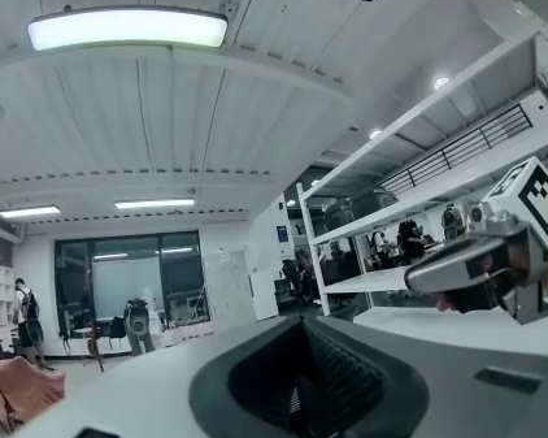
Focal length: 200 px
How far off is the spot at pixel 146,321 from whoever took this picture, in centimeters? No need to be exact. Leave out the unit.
265
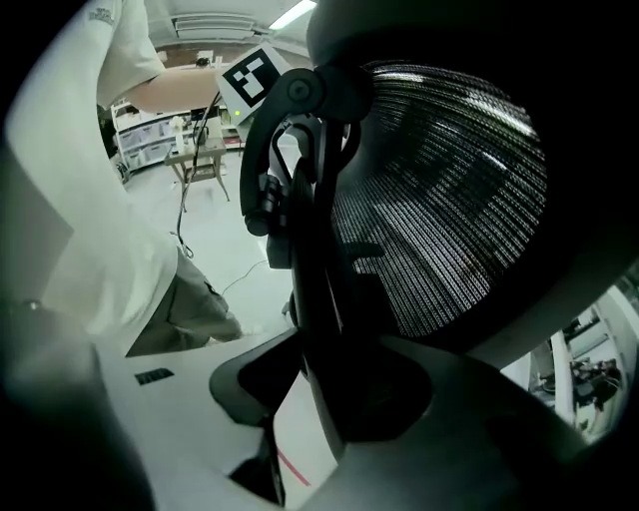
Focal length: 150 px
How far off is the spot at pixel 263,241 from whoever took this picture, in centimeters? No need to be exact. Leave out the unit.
147
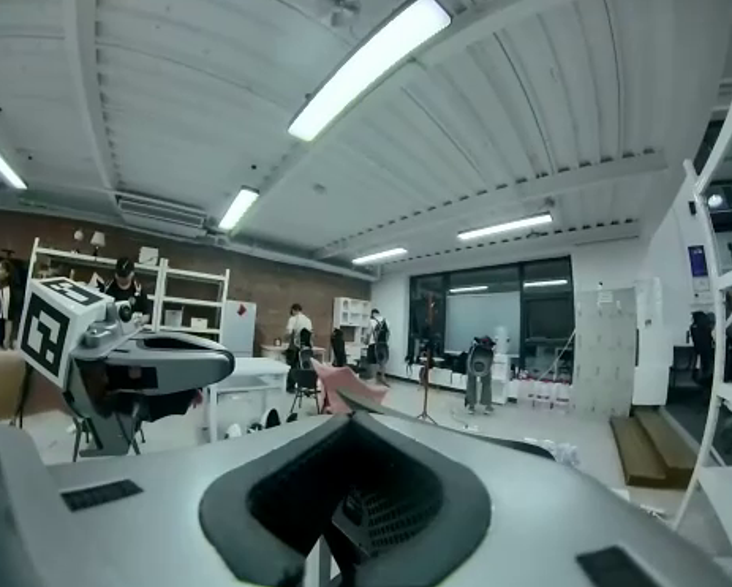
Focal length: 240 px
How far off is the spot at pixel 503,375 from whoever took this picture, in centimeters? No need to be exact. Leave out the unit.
373
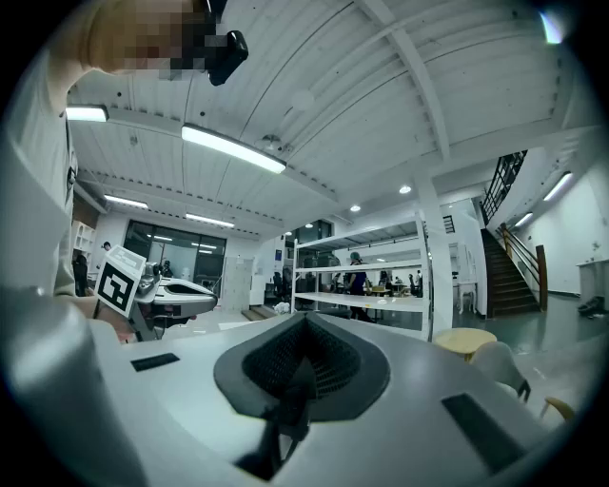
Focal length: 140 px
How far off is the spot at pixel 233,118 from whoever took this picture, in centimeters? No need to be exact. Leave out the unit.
123
